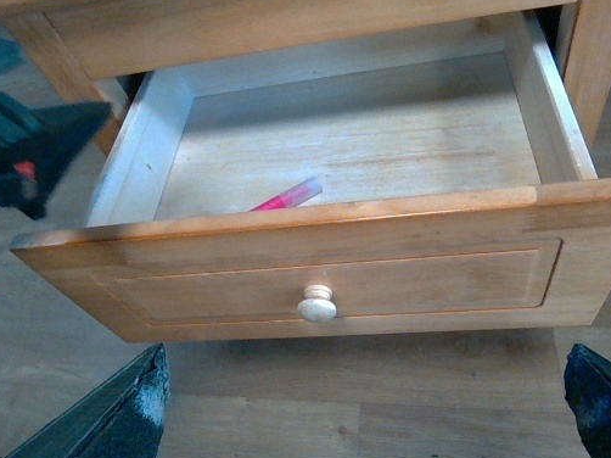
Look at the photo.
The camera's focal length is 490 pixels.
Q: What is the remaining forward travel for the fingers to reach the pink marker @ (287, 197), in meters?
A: 0.29m.
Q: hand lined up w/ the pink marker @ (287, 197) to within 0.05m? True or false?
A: False.
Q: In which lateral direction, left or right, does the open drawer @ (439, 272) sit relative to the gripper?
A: Right.
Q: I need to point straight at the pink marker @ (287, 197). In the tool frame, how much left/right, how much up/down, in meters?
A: Left 0.03m and down 0.09m.
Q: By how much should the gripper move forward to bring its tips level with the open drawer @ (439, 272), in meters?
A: 0.17m.
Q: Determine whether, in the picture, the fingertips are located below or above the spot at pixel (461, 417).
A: Above.
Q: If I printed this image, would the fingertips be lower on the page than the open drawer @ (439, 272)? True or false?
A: True.
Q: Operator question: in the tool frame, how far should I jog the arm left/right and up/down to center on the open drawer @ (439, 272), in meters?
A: Right 0.06m and down 0.09m.
